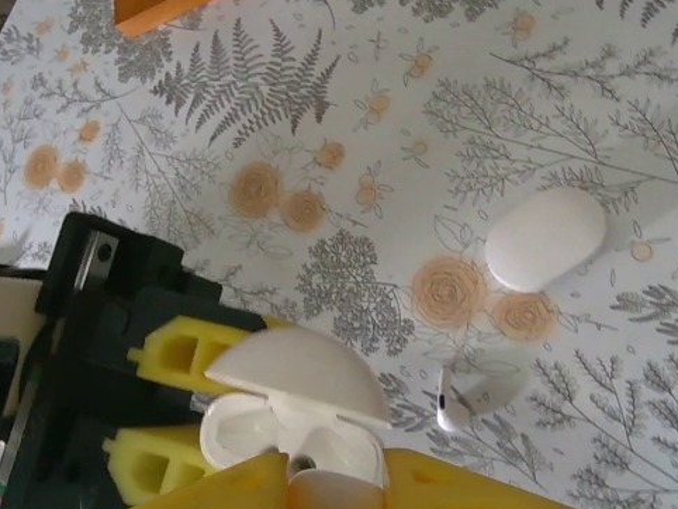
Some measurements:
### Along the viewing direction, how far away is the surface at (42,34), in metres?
approximately 0.501 meters

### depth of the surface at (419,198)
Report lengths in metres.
approximately 0.324 meters

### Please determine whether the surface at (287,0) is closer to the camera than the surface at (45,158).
yes

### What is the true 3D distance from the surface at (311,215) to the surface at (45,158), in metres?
approximately 0.262 meters

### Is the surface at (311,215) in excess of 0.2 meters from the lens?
yes

